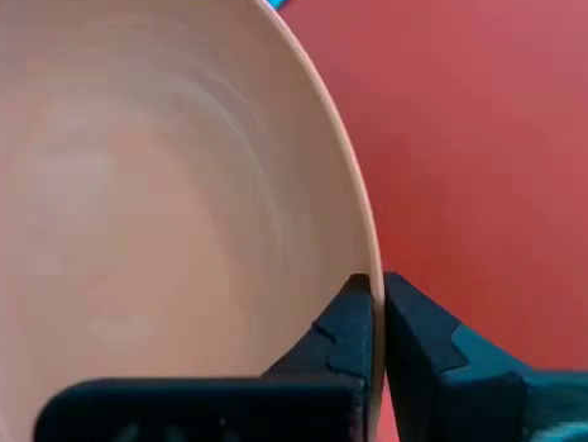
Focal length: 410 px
What distance separates the spot at pixel x=197, y=204 from the camera?
1: 49.6 cm
2: 14.1 cm
3: 7.5 cm
4: 26.5 cm
=> 2
How far away does the spot at pixel x=551, y=236 sit from the point where this was shot?
1: 18.5 cm
2: 12.6 cm
3: 8.6 cm
=> 1
What's the camera depth reading for the spot at pixel x=383, y=366?
1: 19.3 cm
2: 2.0 cm
3: 9.0 cm
4: 4.2 cm
=> 3
